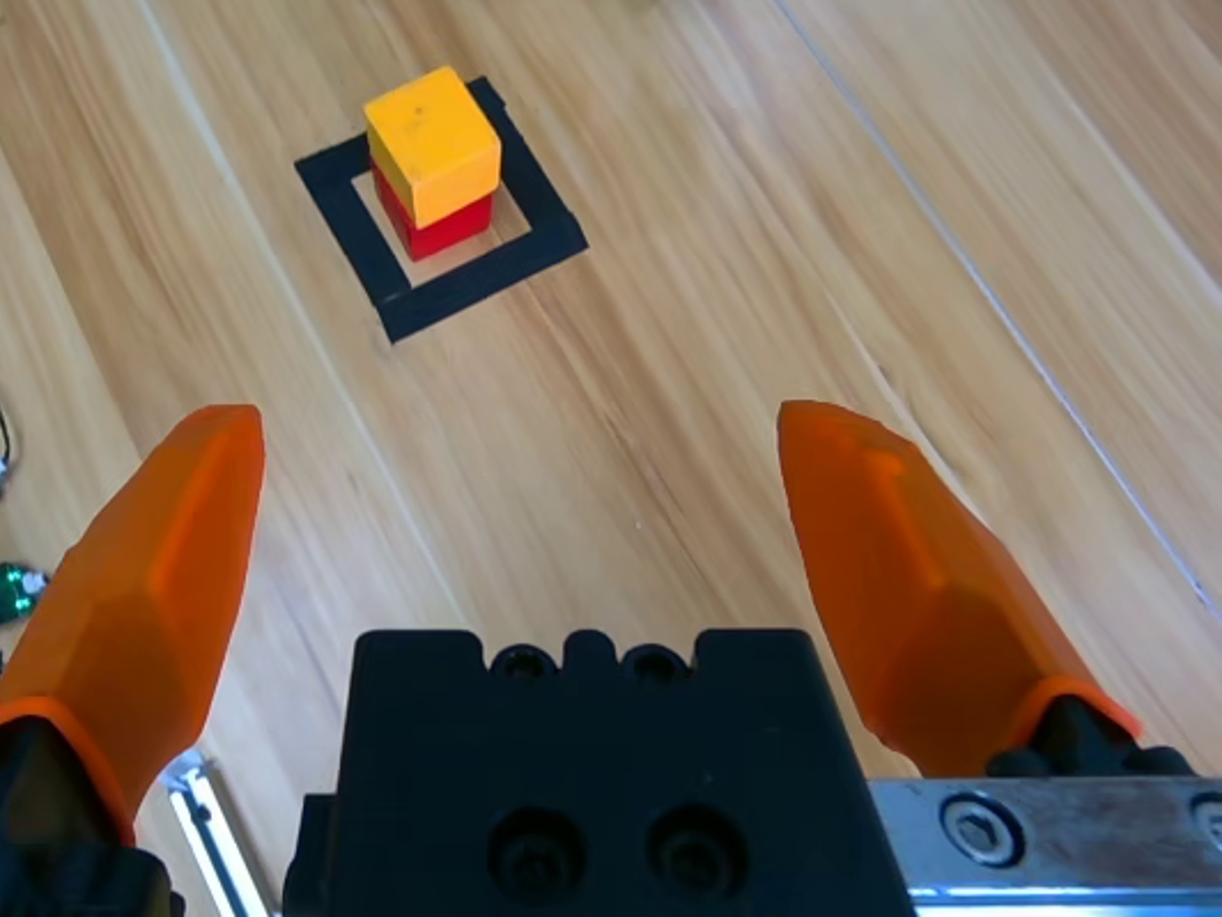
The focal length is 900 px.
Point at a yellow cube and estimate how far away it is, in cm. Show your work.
Position in the image: (432, 145)
Edge pixels: (403, 87), (465, 205)
Size in pixels = √((465 - 403)² + (205 - 87)²) = 133 px
True size ≈ 5.2 cm
Distance = focal length × true size / size in pixels = 900 × 5.2 / 133 = 35.2 cm
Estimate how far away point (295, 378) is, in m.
0.40
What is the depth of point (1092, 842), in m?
0.07
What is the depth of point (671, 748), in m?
0.07
